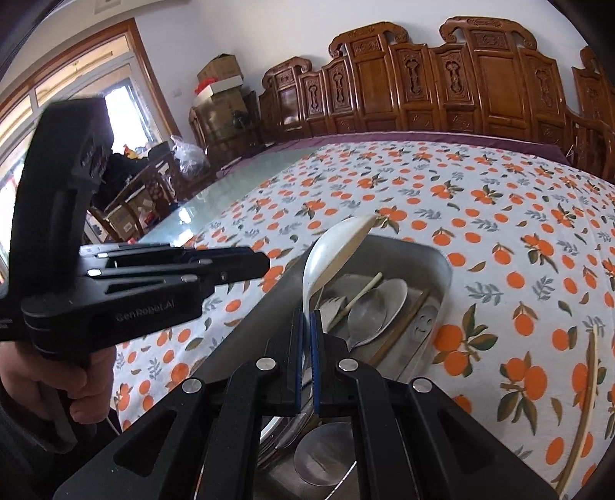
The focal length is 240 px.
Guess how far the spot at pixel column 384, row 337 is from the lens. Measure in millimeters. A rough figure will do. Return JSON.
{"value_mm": 175}
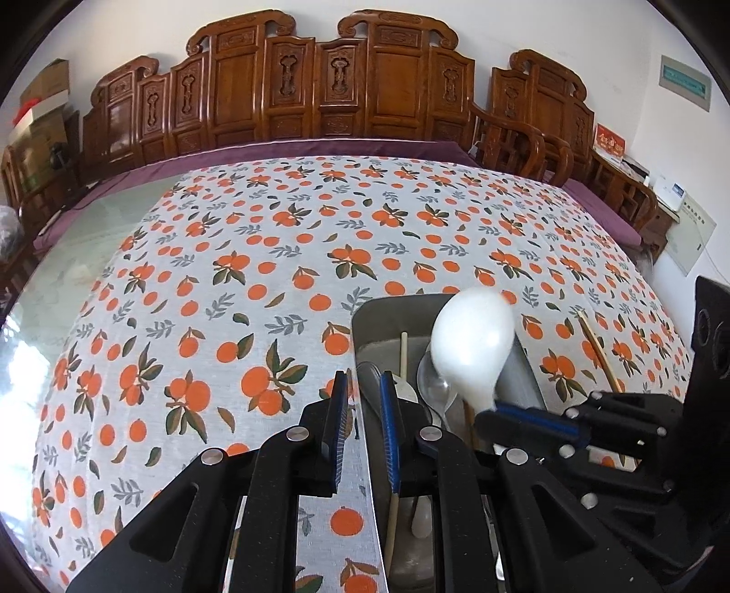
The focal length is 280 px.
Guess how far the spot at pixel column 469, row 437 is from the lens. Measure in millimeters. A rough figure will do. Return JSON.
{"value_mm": 185}
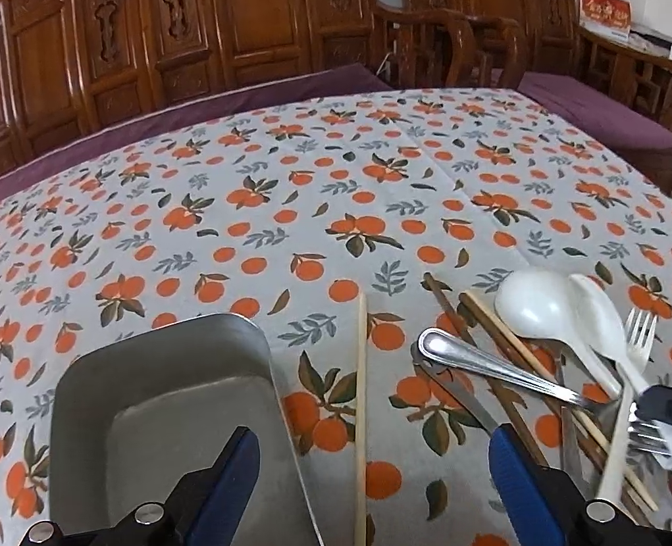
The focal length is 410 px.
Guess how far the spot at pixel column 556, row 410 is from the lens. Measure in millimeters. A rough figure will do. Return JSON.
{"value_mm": 200}
